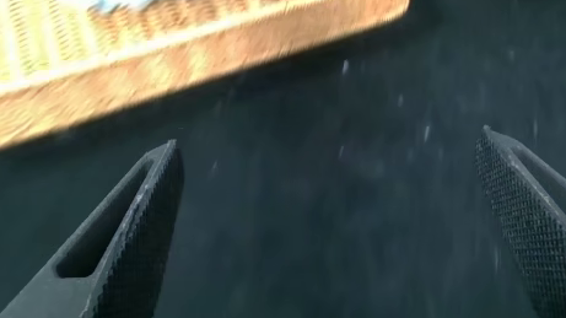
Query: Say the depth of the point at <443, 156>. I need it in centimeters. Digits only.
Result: 32.4
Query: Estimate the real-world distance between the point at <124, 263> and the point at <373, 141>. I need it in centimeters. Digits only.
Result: 27.0
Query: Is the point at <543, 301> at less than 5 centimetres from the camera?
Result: No.
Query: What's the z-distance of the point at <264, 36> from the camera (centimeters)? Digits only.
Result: 31.6
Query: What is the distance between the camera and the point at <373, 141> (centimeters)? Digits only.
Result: 32.7
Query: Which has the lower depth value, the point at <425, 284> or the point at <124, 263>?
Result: point at <124, 263>
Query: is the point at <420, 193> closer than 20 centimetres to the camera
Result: No.
